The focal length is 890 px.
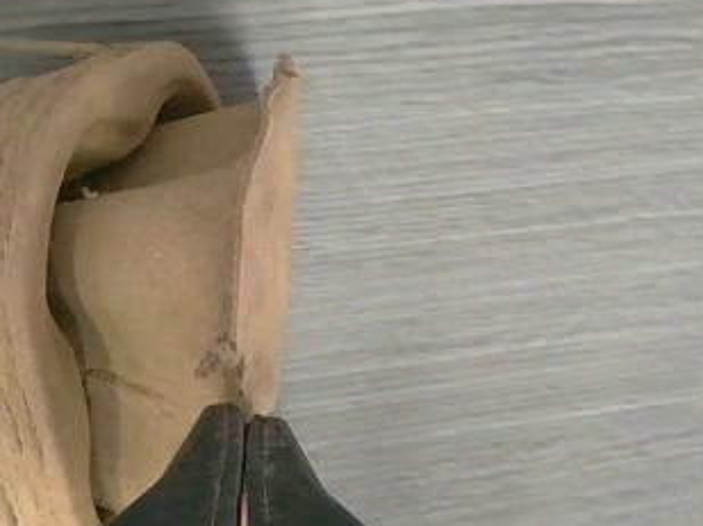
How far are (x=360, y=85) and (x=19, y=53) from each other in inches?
3.45

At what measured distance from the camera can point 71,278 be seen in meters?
0.153

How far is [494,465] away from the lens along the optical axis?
0.303 metres

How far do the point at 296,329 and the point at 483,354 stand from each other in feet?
0.206

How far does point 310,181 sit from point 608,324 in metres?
0.114

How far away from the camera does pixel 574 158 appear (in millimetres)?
271

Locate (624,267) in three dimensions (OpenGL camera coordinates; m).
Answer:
(0.085, -0.002, -0.290)

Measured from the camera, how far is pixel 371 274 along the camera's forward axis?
263mm

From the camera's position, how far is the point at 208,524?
9.2 cm

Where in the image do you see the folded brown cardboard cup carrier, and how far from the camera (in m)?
[73,322], 0.154 m

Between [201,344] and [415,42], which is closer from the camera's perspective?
[201,344]

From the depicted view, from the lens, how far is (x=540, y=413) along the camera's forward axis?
0.989 ft

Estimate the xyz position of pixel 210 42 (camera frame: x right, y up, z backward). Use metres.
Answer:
(-0.036, 0.055, -0.226)

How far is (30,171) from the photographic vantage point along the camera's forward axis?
152 mm

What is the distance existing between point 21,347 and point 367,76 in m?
0.129

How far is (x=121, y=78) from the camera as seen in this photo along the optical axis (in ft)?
0.575

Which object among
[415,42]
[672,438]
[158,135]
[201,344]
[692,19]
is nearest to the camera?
[201,344]

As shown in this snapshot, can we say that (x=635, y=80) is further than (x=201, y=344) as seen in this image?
Yes
